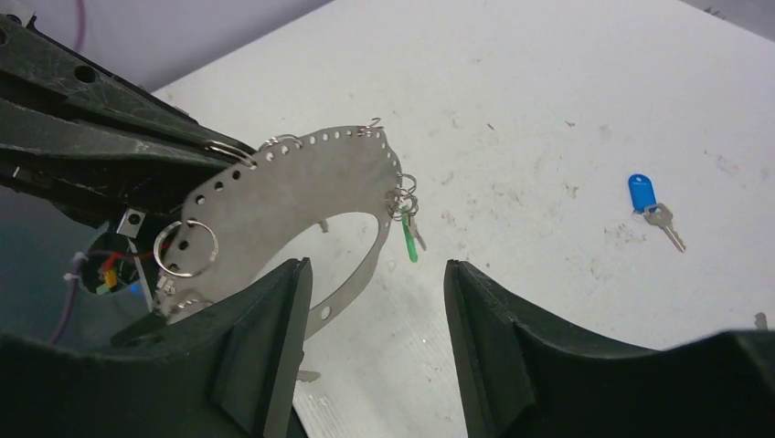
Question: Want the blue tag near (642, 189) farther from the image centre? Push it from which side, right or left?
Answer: left

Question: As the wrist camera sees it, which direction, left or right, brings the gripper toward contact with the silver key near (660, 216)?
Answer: right

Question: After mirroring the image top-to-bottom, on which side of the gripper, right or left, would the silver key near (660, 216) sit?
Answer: right

